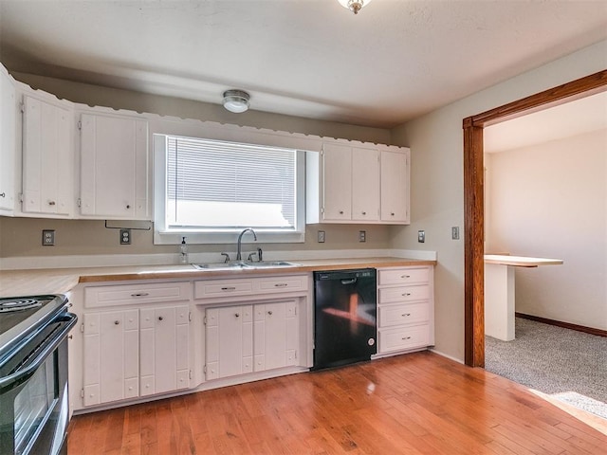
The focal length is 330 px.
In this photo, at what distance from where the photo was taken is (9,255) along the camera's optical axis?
2428 millimetres

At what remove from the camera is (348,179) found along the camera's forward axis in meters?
3.42

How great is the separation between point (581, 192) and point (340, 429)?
425 cm

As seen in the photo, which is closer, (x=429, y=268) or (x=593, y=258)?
(x=429, y=268)

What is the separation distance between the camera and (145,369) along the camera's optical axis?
228cm

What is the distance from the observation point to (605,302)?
3912 mm

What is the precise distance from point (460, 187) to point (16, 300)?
325 centimetres

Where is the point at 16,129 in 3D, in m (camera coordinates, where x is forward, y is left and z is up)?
(2.05, 1.76, 0.60)

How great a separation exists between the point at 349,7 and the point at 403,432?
92.8 inches

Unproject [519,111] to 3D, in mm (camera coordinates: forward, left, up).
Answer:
(2658, -1720, 926)

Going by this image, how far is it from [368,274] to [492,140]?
2955 millimetres

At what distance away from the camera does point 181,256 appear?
2.93 meters

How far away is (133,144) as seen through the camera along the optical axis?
260 centimetres

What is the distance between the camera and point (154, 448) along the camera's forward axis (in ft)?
6.05

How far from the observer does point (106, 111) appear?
2512 mm

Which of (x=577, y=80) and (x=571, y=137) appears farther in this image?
(x=571, y=137)

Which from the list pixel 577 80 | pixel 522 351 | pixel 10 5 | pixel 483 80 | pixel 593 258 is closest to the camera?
pixel 10 5

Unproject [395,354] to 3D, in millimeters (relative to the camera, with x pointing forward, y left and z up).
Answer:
(3250, -892, -1243)

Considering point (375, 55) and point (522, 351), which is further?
point (522, 351)

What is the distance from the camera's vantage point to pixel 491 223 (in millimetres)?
5277

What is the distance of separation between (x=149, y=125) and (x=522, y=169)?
16.1 ft

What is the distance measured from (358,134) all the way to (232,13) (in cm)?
227

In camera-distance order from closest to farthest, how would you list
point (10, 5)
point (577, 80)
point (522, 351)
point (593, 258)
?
1. point (10, 5)
2. point (577, 80)
3. point (522, 351)
4. point (593, 258)
